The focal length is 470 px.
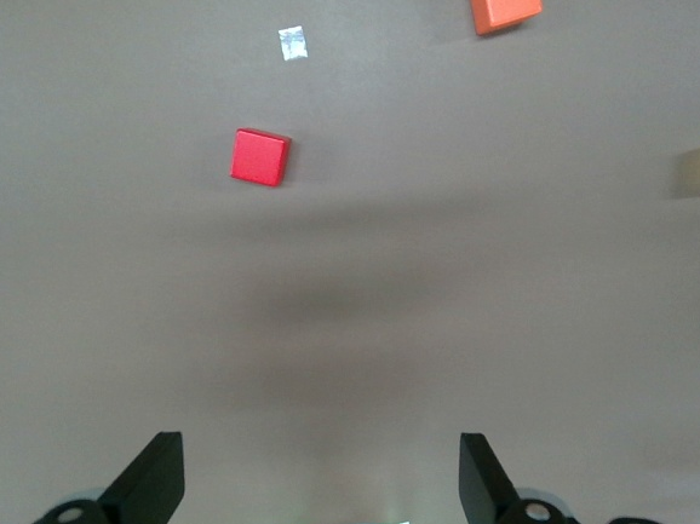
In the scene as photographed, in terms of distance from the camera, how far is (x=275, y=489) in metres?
0.655

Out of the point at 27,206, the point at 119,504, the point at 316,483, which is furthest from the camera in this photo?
the point at 316,483

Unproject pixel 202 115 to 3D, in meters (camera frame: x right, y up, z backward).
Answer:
(-0.158, 0.157, -0.504)

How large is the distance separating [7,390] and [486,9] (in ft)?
2.348

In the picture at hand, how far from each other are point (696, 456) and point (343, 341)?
53.0 cm

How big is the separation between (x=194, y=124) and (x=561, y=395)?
564 mm

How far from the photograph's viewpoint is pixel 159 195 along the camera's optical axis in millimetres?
528

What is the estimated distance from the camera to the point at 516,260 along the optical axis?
558 mm

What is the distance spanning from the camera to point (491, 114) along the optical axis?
507 millimetres

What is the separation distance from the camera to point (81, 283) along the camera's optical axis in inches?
21.97

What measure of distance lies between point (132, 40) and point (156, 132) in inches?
3.63

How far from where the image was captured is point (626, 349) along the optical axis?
596 millimetres

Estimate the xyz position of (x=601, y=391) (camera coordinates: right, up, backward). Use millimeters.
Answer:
(333, -172, -615)

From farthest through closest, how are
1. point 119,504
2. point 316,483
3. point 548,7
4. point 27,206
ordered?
point 316,483
point 27,206
point 548,7
point 119,504

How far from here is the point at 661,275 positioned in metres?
0.566

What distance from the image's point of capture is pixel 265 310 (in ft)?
1.878

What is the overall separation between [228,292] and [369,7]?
0.349 metres

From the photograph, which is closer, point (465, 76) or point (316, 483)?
point (465, 76)

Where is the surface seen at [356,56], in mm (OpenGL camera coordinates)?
(7, 214, -488)

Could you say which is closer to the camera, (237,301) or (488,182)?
(488,182)

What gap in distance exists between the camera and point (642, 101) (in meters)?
0.505

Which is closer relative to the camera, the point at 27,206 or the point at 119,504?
the point at 119,504

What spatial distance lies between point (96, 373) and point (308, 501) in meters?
0.338
